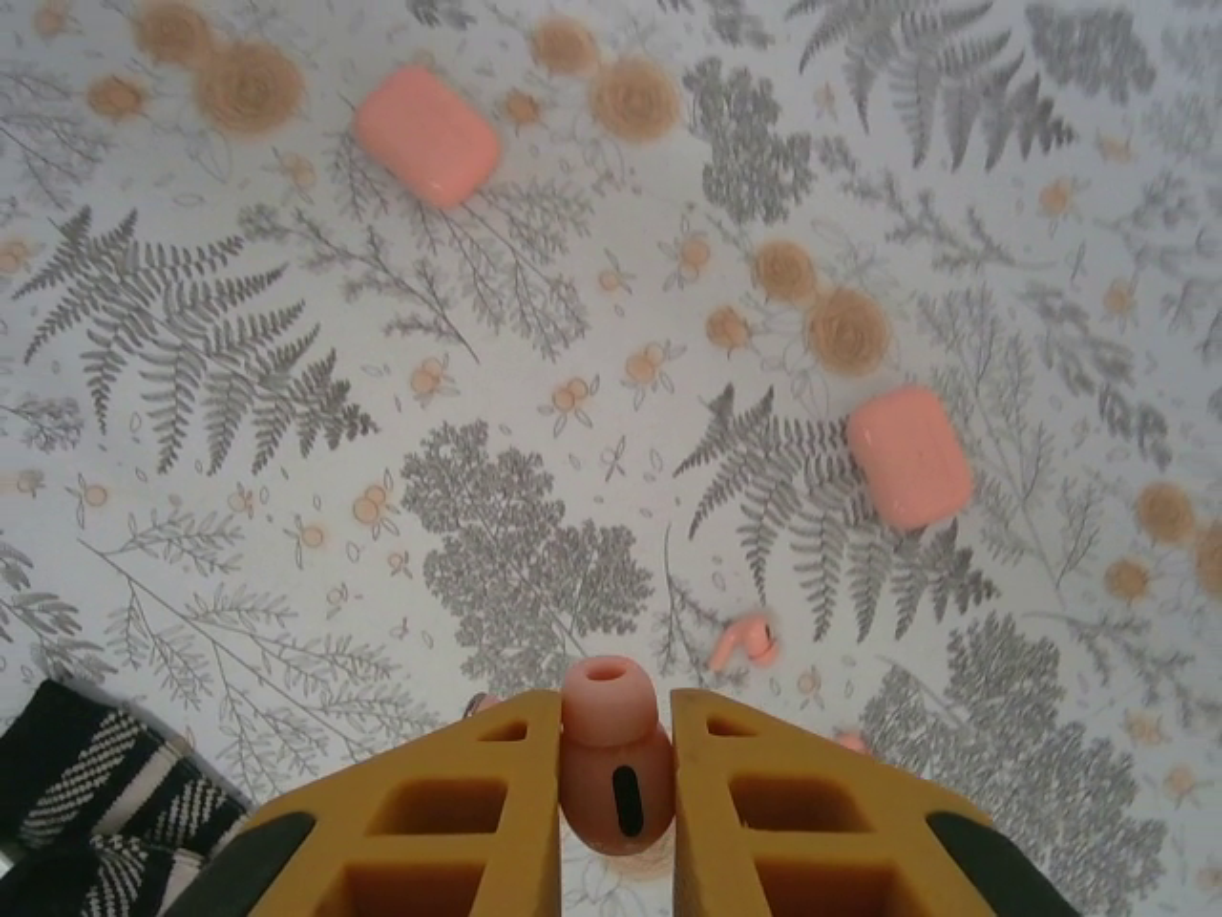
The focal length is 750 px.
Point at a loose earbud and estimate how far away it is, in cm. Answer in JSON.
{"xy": [743, 640], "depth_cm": 31.9}
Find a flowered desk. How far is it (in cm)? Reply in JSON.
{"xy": [251, 346], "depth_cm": 32.0}
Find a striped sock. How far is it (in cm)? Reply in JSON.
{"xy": [77, 803], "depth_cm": 28.4}
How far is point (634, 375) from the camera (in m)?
0.336
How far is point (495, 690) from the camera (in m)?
0.314
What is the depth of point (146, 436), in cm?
31.1
